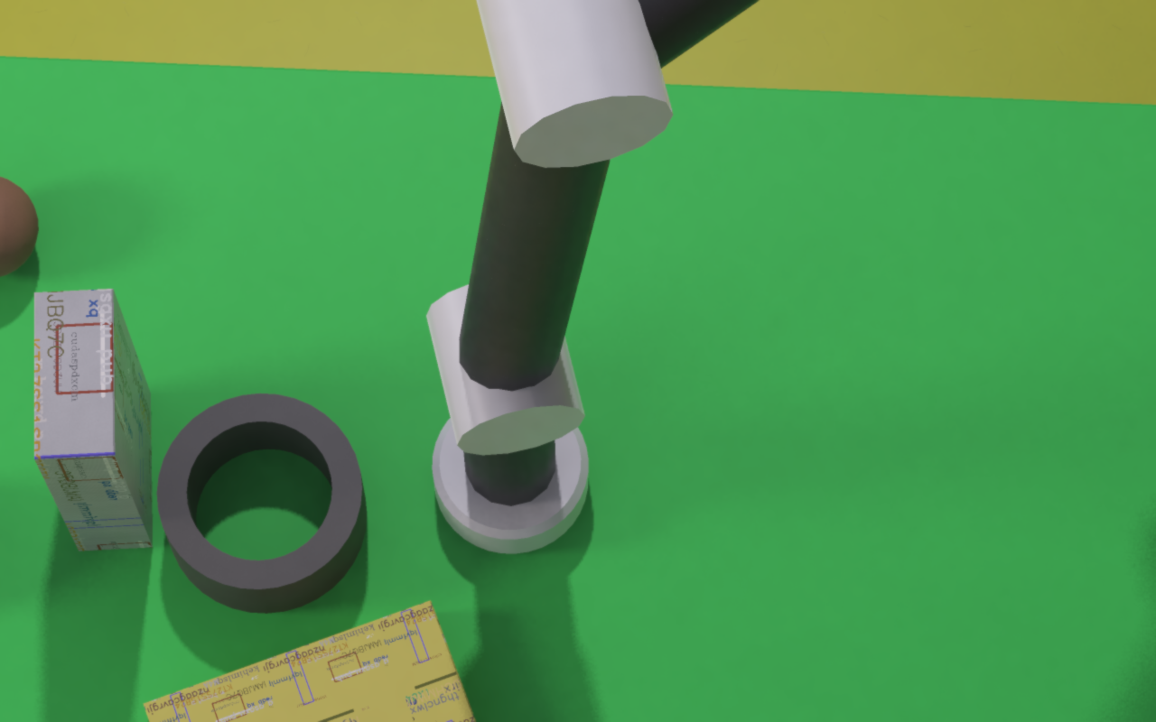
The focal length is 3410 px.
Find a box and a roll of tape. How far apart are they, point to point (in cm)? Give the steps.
Box: at (92, 420), depth ≈ 167.2 cm
Roll of tape: at (235, 439), depth ≈ 181.1 cm
Offset in the image plane ≈ 5.7 cm
Depth offset = 181.1 - 167.2 = 13.9 cm
Total distance = √(offset in the image plane² + depth offset²) = √(5.7² + 13.9²) = 15.0 cm
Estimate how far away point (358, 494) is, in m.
1.780
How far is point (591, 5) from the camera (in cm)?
130.2
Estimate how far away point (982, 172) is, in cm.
189.3
